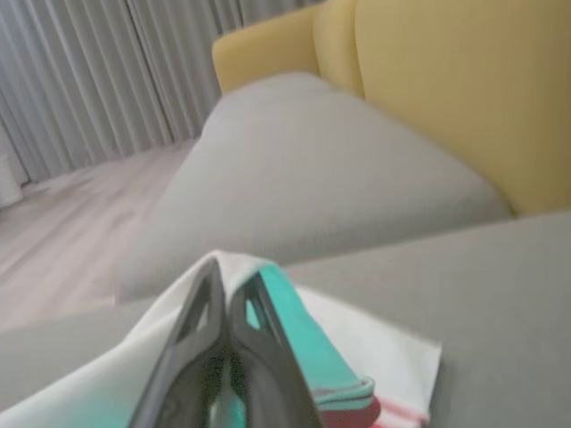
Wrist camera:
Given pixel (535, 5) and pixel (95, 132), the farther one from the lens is pixel (95, 132).
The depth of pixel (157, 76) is 3.46 m.
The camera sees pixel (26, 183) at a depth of 3.65 m.
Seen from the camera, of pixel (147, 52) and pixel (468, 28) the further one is pixel (147, 52).
